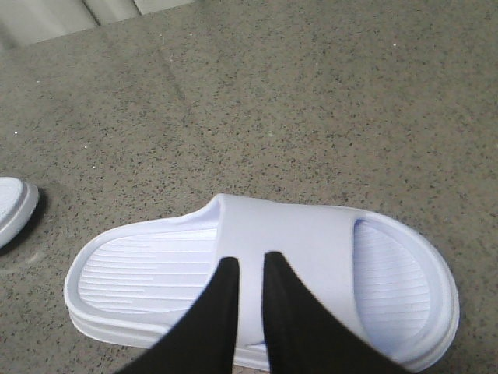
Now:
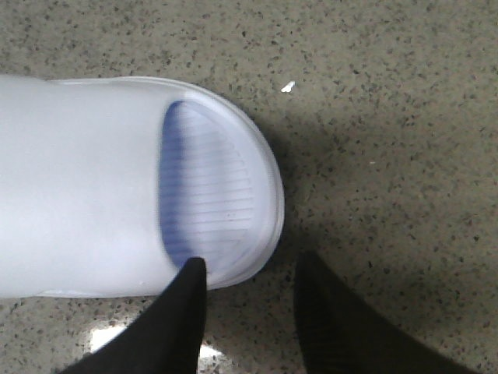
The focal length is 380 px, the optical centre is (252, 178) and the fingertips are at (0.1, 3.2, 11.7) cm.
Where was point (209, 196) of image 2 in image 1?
[389, 293]
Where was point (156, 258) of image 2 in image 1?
[352, 320]
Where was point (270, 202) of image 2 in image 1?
[445, 297]
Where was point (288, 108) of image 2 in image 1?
[450, 234]
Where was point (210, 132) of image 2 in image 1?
[386, 243]
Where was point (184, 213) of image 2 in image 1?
[367, 306]
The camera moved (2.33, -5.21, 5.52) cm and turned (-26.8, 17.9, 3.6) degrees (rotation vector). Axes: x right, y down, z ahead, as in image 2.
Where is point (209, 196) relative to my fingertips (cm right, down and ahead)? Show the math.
Match in image 1: (389, 293)
Lens distortion: small
Without the rotation = (389, 293) rotated by (26.8, -17.9, -3.6) degrees = (262, 104)
Disparity in y = 104 - 196 = -92 px
Pixels from centre = 104 - 178 = -74 px
Depth = (focal length × move down - pixels from centre × move ahead) / disparity = (380 × (-5.21) - (-74) × 5.52) / (-92) = (-1979.8 - (-408.48)) / (-92) = -1571.32 / (-92) = 17.1 cm
Right of the camera = (x - centre x) × depth / focal length = (209 - 252) × 17.1 / 380 = -1.9 cm
Down from the camera = (y - centre y) × depth / focal length = (196 - 178) × 17.1 / 380 = 0.8 cm
Offset = (right, down, depth) - fingertips = (-1.9, 0.8, 17.1) - (0.1, 3.2, 11.7) = (-2.0, -2.4, 5.4) cm
Between the fingers? no
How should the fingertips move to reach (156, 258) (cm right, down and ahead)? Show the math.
Match in image 1: (352, 320)
Lens distortion: small
Without the rotation = (352, 320) rotated by (26.8, -17.9, -3.6) degrees = (230, 131)
Disparity in y = 131 - 258 = -127 px
Pixels from centre = 131 - 178 = -47 px
Depth = (focal length × move down - pixels from centre × move ahead) / disparity = (380 × (-5.21) - (-47) × 5.52) / (-127) = (-1979.8 - (-259.44)) / (-127) = -1720.36 / (-127) = 13.5 cm
Right of the camera = (x - centre x) × depth / focal length = (156 - 252) × 13.5 / 380 = -3.4 cm
Down from the camera = (y - centre y) × depth / focal length = (258 - 178) × 13.5 / 380 = 2.8 cm
Offset = (right, down, depth) - fingertips = (-3.4, 2.8, 13.5) - (0.1, 3.2, 11.7) = (-3.5, -0.4, 1.8) cm
Between the fingers? no
